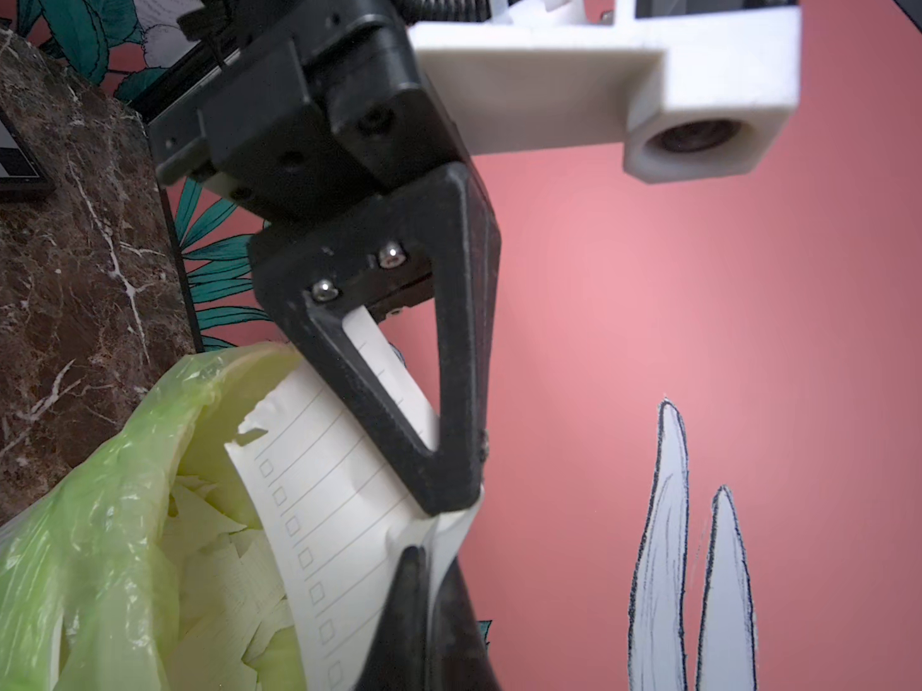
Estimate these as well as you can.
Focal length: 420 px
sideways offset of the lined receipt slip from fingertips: Left by 2.3 cm
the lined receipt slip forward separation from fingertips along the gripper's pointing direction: 2.2 cm
